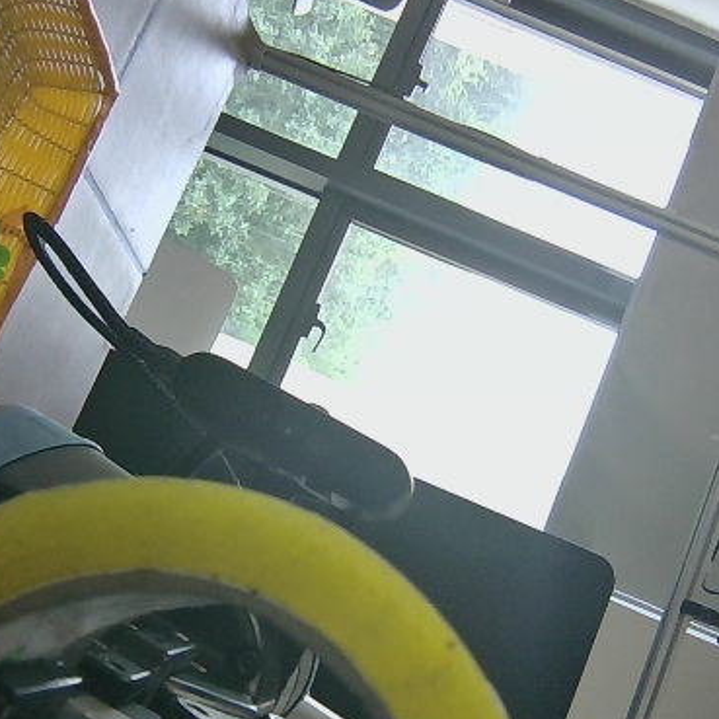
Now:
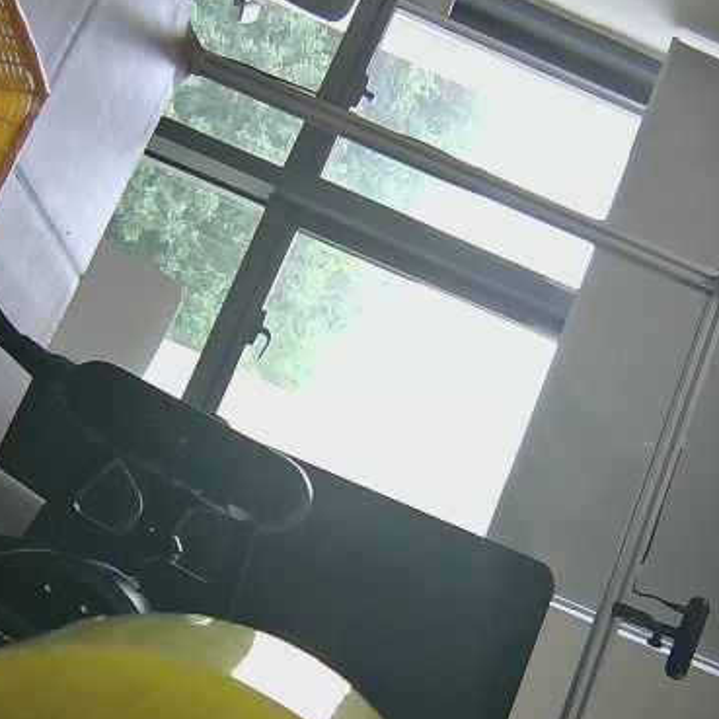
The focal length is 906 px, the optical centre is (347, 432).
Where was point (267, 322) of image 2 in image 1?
[321, 314]
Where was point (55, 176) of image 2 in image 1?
[120, 174]
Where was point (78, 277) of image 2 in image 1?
[142, 275]
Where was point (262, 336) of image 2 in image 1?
[316, 328]
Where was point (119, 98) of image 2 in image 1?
[182, 95]
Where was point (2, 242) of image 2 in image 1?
[71, 241]
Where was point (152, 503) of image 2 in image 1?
moved
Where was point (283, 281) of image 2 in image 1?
[334, 272]
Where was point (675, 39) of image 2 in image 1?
out of view
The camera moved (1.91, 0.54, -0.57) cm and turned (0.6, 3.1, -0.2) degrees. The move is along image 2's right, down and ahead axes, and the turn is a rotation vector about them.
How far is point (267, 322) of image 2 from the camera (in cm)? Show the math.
Match in image 1: (321, 314)
Lens distortion: small
With the camera's turn undone = (321, 314) rotated by (-0.6, -3.1, 0.2) degrees = (272, 323)
Disparity in x = 272 - 267 = 5 px, too small to triangulate
Estimated depth: about 278.9 cm
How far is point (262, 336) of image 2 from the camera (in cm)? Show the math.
Match in image 1: (316, 328)
Lens distortion: small
With the camera's turn undone = (316, 328) rotated by (-0.6, -3.1, 0.2) degrees = (267, 337)
Disparity in x = 267 - 262 = 5 px, too small to triangulate
Estimated depth: about 278.0 cm
